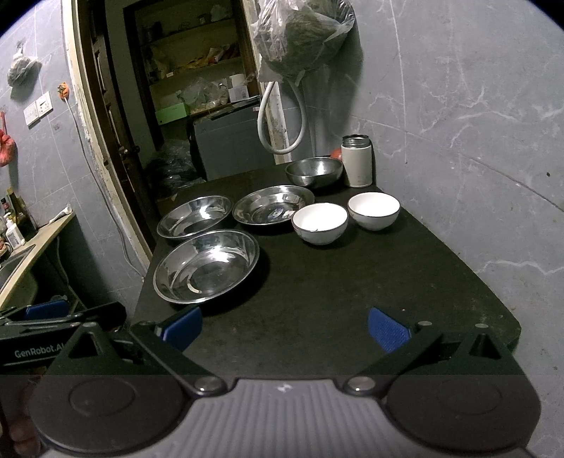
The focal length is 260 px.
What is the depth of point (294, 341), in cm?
27.3
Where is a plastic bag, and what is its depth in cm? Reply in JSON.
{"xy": [296, 35], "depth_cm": 40.7}
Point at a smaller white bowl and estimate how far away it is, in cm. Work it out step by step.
Position in the image: (316, 220)
Endpoints: (292, 224), (347, 224)
Size in the image = 347 − 292 = 55 px
Real size ≈ 8.6 cm
Depth = focal length × real size ÷ size in the image = 260 × 8.6 ÷ 55 = 40.7 cm
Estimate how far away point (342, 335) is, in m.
0.268
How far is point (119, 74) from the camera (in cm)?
137.3
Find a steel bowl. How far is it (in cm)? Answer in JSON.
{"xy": [214, 261], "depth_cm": 40.7}
